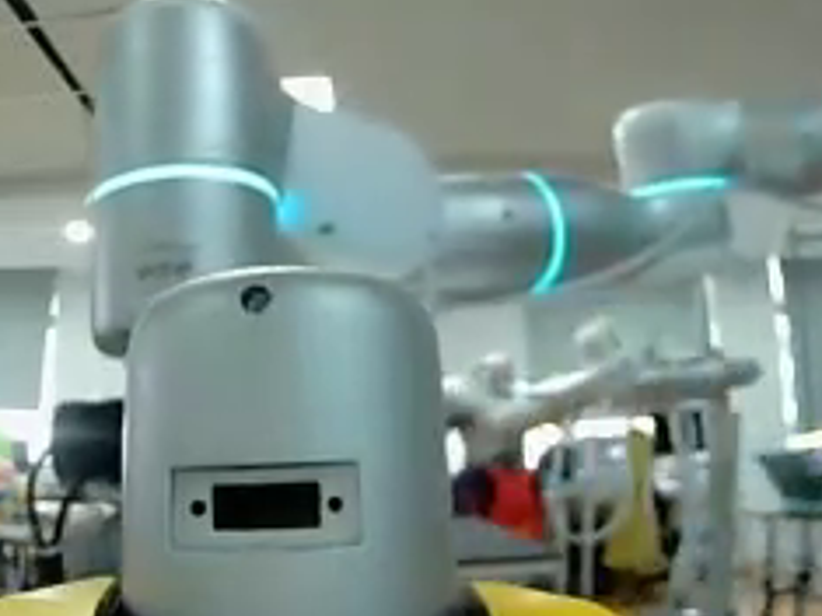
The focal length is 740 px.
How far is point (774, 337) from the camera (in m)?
4.46
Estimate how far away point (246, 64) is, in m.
0.38
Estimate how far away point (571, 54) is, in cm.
303.7
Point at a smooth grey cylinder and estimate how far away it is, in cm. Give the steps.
Pixel: (194, 106)
Opposite edges: (97, 168), (282, 178)
Apparent size = sqrt((282 - 97)^2 + (178 - 168)^2) = 185 px
Real size ≈ 9.5 cm
Depth = focal length * real size / apparent size = 740 * 9.5 / 185 = 38.0 cm
